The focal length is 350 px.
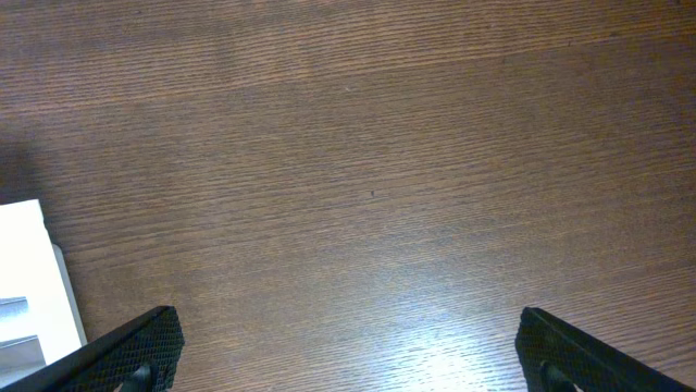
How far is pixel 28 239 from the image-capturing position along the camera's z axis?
0.585 ft

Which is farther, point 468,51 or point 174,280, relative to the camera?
point 468,51

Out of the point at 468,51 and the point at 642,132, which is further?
the point at 642,132

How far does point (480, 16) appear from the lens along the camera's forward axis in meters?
0.258

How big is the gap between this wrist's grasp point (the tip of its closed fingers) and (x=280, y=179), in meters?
0.162

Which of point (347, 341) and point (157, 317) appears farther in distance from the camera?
point (347, 341)

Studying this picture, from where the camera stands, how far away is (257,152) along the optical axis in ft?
0.791

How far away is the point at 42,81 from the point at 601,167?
0.402 metres

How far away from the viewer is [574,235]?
276 mm

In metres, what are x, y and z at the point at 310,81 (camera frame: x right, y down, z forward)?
(-0.024, -0.078, 0.244)

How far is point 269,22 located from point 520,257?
251 millimetres

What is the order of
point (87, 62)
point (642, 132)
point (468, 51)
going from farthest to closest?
point (642, 132) > point (468, 51) > point (87, 62)

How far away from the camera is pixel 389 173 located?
10.00 inches

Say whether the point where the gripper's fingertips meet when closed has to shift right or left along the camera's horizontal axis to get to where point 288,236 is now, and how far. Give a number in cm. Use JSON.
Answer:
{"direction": "left", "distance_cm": 3.9}

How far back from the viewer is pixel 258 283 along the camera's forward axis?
245 millimetres

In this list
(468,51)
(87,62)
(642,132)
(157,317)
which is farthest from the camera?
(642,132)

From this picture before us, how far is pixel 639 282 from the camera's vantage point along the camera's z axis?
0.937ft

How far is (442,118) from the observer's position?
10.14 inches

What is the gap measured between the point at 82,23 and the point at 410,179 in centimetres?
23.9

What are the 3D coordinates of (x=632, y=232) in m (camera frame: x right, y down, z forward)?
(0.233, 0.031, 0.283)

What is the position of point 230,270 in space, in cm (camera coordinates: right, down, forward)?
(-7.9, 5.2, 24.2)

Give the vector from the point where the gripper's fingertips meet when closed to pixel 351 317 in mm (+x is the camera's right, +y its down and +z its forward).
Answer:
(5, 54, 160)

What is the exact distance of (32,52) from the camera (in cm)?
22.0

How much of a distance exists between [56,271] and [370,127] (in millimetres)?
201

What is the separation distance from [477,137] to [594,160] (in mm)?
100

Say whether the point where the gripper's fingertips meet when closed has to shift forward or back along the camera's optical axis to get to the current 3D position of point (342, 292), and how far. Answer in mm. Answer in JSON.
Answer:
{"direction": "forward", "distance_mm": 158}

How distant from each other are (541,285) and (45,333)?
32.3cm
